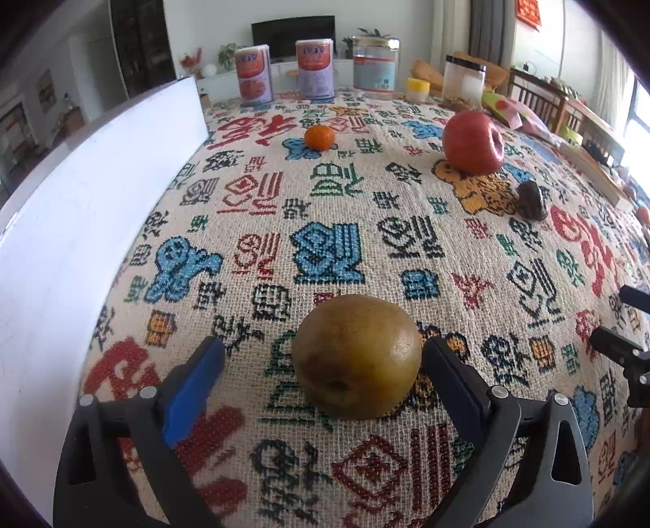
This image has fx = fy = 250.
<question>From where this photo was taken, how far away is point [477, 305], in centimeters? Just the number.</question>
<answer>12.4</answer>
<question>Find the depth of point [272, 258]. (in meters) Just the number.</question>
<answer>0.151</answer>
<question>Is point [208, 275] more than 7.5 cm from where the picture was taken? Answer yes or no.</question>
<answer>Yes</answer>
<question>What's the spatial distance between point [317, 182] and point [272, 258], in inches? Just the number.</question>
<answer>3.4</answer>
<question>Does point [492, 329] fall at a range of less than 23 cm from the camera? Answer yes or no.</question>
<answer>Yes</answer>
